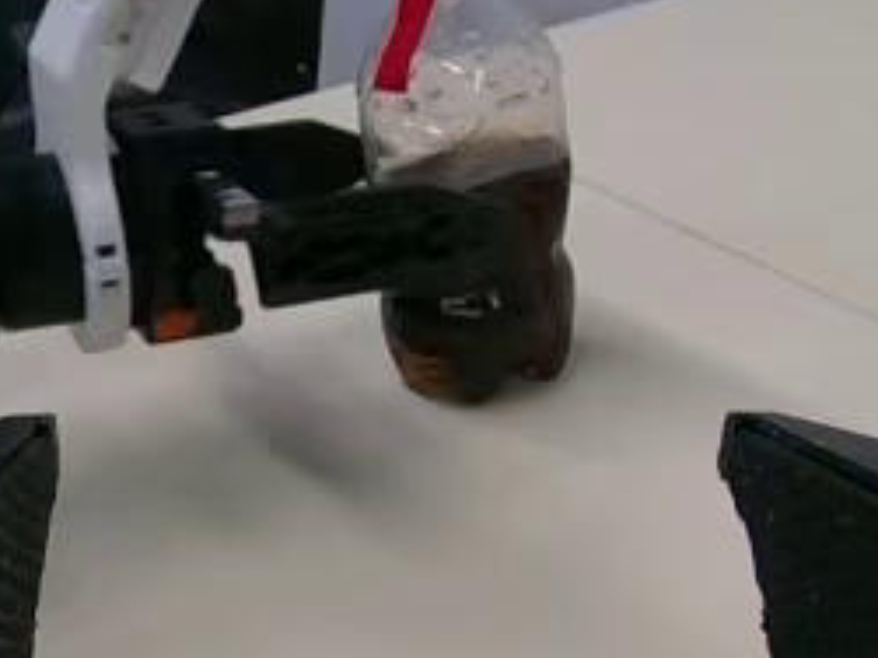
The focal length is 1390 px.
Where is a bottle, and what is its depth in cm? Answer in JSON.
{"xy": [466, 78], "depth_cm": 39.9}
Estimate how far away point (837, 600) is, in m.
0.085
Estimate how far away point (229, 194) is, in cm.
36.7
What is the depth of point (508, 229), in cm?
39.4
